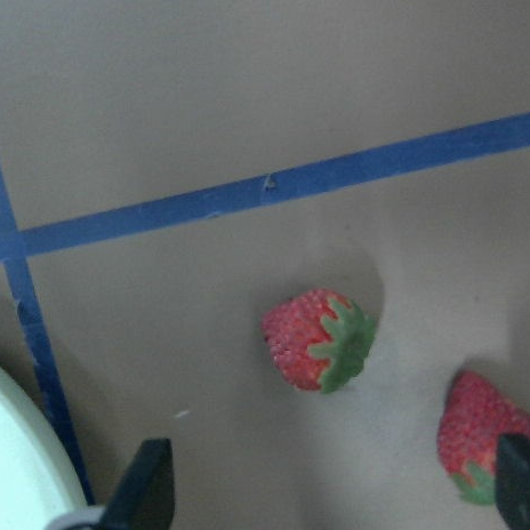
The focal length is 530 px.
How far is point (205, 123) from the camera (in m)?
0.174
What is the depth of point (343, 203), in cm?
17.2
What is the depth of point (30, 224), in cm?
19.1
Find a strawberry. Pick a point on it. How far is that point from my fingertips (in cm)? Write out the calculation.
Where the fingertips would meet: at (331, 448), depth ≈ 16.0 cm
Strawberry: at (318, 335), depth ≈ 16.1 cm
Forward = object depth - fingertip depth = 16.1 - 16.0 = 0.1 cm
Right of the fingertips ≈ -0.4 cm
Down from the fingertips ≈ -3.4 cm
Straight-line distance = √(forward² + right² + down²) = √(0.1² + (-0.4)² + (-3.4)²) = 3.4 cm
